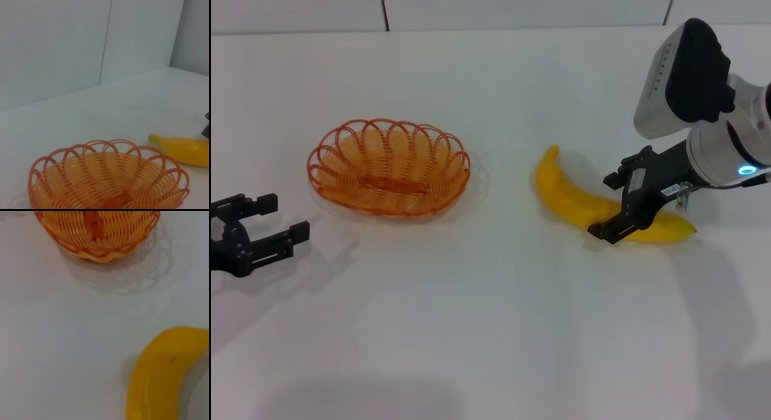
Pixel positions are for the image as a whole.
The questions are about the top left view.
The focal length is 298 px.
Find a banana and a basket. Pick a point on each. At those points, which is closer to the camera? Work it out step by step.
Banana: at (191, 150), depth ~ 40.8 cm
Basket: at (108, 193), depth ~ 32.5 cm
Comparison: 32.5 < 40.8
Closer: basket
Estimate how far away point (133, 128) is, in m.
0.508
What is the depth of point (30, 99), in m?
0.568
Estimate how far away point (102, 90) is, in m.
0.677
